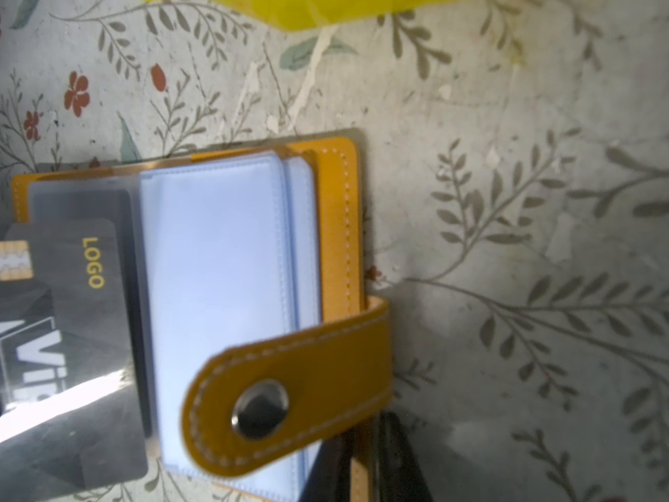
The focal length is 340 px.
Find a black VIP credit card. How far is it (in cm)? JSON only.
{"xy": [23, 305], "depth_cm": 10.5}
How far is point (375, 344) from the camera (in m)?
0.077
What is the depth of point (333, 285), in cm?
9.1
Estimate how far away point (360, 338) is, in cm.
7.3
